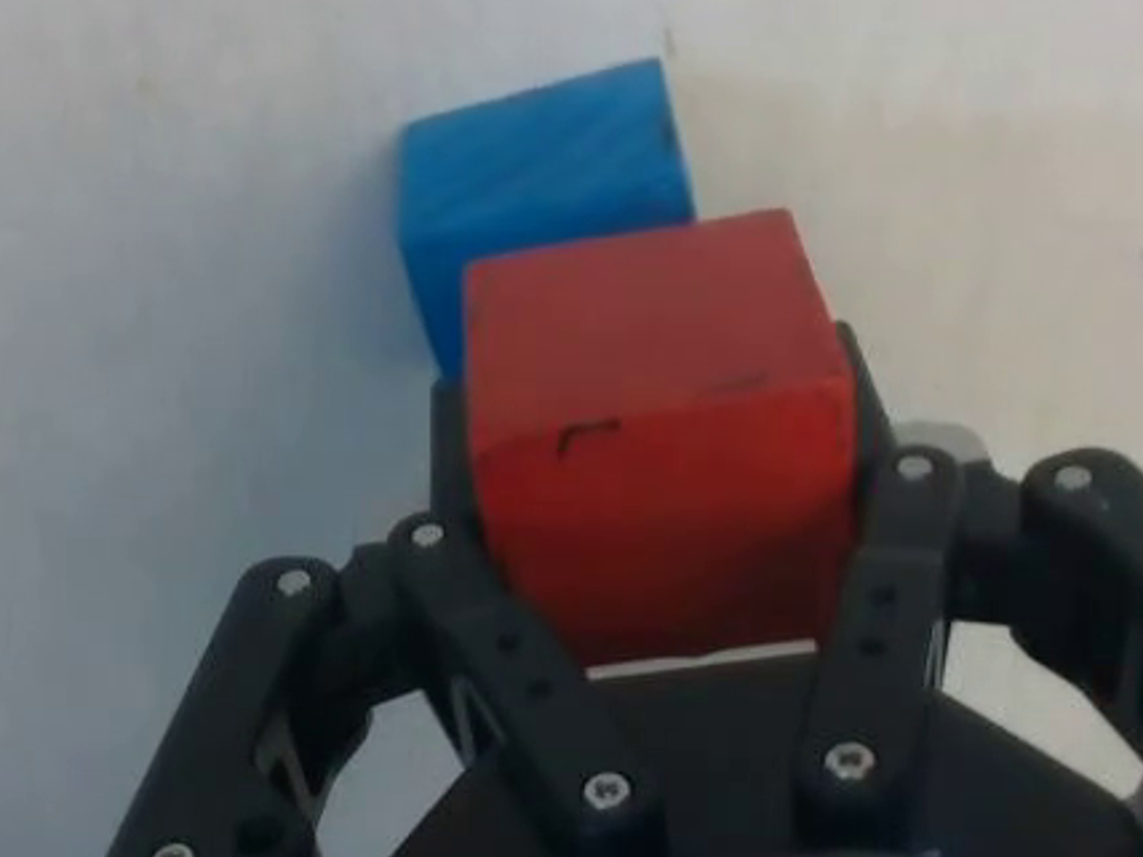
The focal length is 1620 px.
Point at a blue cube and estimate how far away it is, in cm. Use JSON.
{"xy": [578, 156], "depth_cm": 27.6}
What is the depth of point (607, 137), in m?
0.28
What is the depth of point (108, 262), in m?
0.33
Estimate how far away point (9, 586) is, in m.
0.38
